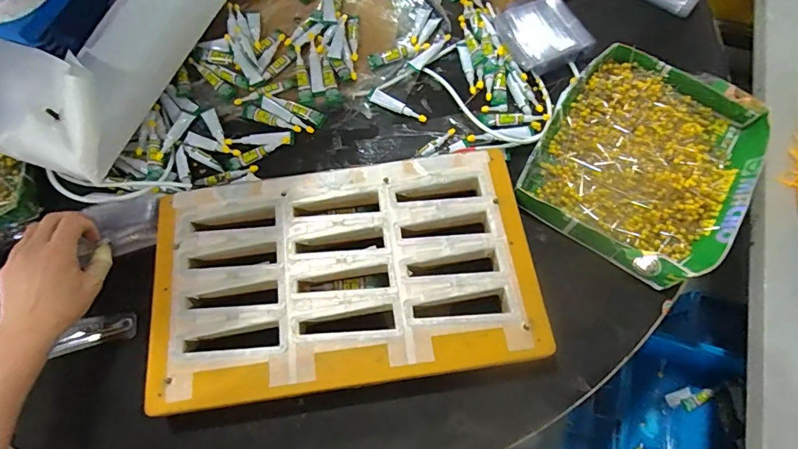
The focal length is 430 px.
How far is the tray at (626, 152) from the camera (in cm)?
49.5
